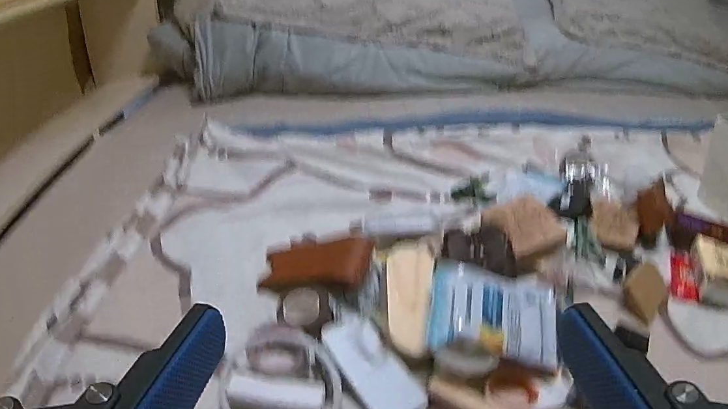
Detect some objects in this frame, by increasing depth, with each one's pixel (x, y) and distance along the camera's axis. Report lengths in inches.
1. blue plastic packet: [472, 307], 10.0 in
2. wooden block: [646, 293], 11.0 in
3. wooden block: [408, 280], 11.4 in
4. brown leather case: [489, 248], 11.6 in
5. red packet: [684, 284], 11.6 in
6. brown leather case: [345, 262], 12.0 in
7. wooden block: [532, 230], 13.7 in
8. wooden block: [615, 225], 14.3 in

